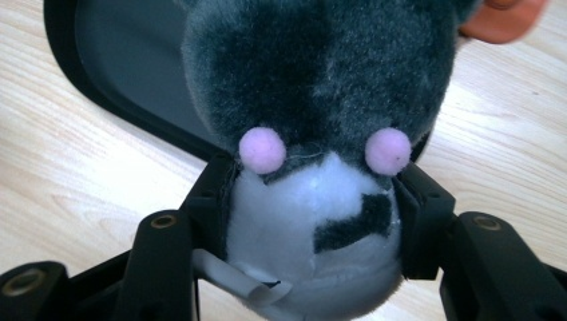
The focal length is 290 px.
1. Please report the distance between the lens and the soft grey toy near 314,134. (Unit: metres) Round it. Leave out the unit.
0.07
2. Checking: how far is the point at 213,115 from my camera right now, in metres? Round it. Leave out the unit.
0.07
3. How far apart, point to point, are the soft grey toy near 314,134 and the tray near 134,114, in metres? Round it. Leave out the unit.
0.22
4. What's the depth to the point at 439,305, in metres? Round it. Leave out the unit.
0.24
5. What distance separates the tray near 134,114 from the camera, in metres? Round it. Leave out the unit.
0.24
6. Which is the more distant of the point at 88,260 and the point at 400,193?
point at 88,260
